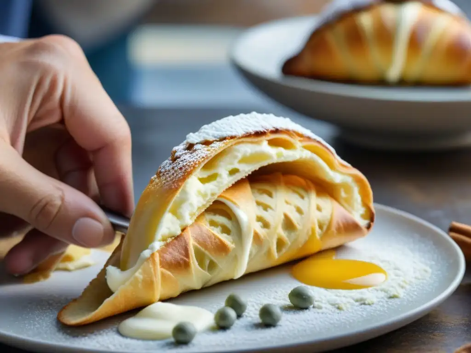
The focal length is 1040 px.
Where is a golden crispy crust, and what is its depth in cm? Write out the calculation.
Location: (224, 250)
Edge pixels: (60, 313), (342, 160)
Span in pixels = √((342 - 60)² + (313 - 160)²) = 321 px
Physical span ≈ 13.0 cm
Distance = focal length × physical span / span in pixels = 1040 × 13.0 / 321 = 42.1 cm
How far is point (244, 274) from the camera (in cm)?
43.1
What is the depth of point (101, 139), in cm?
47.5
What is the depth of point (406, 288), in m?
0.413
